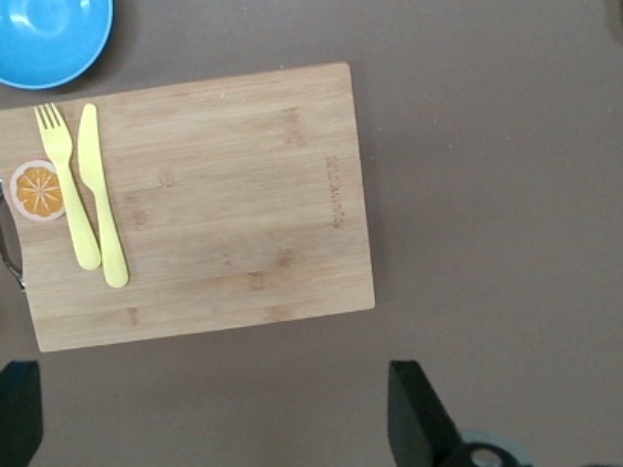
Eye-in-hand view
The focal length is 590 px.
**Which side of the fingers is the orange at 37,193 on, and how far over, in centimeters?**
Left: 18.7 cm

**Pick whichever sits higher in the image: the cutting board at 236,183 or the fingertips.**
The cutting board at 236,183

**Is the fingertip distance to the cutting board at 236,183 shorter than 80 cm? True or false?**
True

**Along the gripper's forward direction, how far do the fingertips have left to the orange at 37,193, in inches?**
14.7 in

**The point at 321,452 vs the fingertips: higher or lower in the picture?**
Lower

